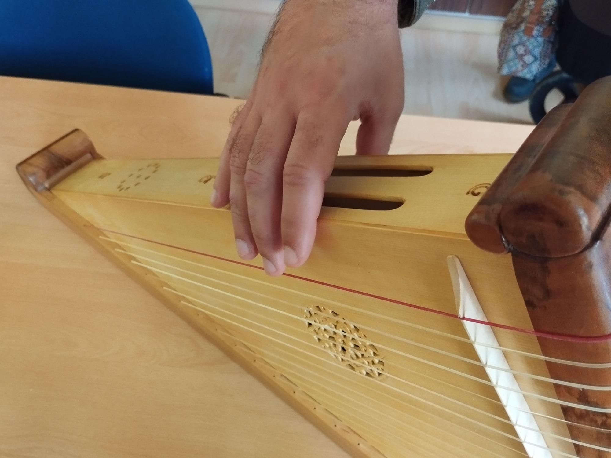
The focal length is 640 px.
<question>Order the oblong sound hole slot @ 380,171 and the curved wooden end piece @ 56,161 by distance to the camera: which is closest? Answer in JSON.</question>
<answer>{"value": "oblong sound hole slot"}</answer>
